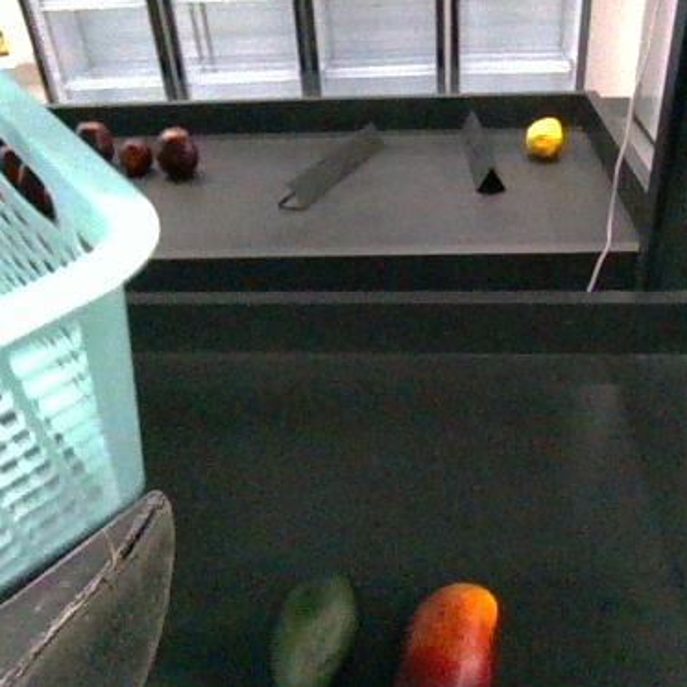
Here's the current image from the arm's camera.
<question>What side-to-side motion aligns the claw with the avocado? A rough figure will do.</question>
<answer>77 mm to the left</answer>
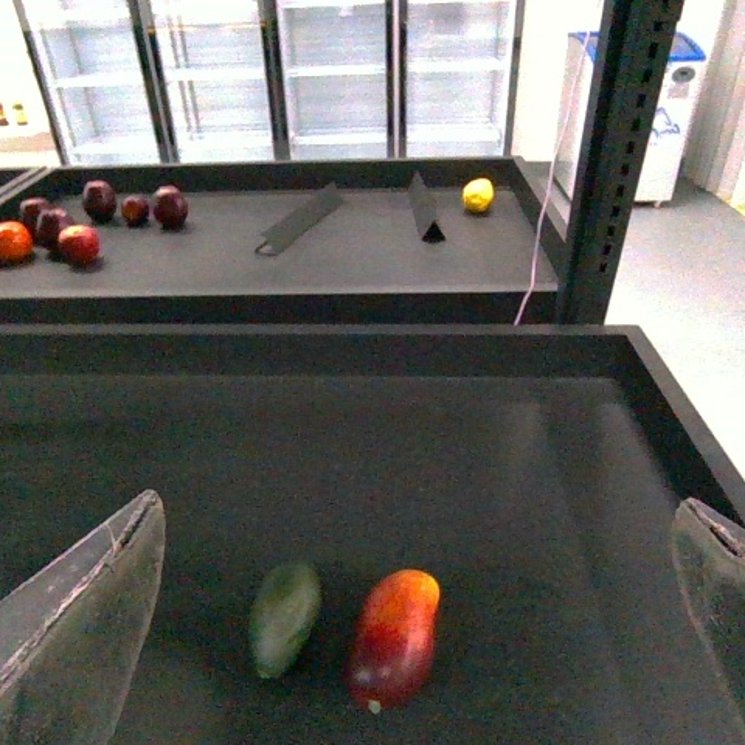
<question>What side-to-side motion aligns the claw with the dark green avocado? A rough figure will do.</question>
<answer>74 mm to the left</answer>
